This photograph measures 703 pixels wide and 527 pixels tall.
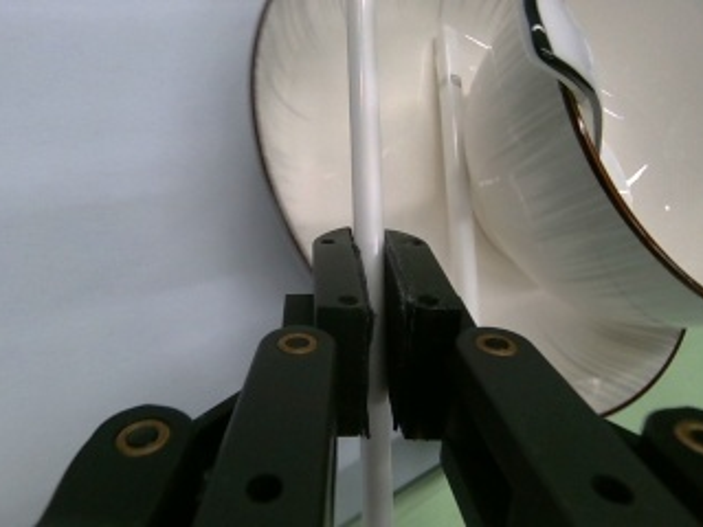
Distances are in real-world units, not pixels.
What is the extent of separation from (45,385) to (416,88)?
6.00 inches

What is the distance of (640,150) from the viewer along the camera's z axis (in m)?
0.182

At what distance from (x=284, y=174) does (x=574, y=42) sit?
7.9cm

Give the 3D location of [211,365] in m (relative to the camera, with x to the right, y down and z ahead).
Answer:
(-0.039, 0.028, 0.129)

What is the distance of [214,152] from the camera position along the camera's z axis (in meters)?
0.146

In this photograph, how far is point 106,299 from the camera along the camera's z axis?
0.122 metres

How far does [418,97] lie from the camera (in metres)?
0.178

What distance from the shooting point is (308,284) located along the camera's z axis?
5.81 inches

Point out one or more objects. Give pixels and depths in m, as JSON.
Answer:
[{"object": "bowl", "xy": [688, 165], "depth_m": 0.176}, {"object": "stick", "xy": [363, 165], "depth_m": 0.108}, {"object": "plate", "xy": [293, 132], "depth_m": 0.148}]

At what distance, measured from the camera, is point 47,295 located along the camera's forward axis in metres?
0.116

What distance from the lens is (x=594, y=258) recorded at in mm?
119

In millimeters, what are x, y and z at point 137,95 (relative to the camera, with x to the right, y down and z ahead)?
(-65, -51, 140)

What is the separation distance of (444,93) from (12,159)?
0.461 feet

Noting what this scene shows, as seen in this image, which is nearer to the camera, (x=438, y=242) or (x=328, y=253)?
(x=328, y=253)

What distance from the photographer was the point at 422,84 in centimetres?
18.0

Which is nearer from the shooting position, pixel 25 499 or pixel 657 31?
pixel 25 499

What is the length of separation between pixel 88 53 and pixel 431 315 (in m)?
0.130

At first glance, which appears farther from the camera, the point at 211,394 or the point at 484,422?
the point at 211,394
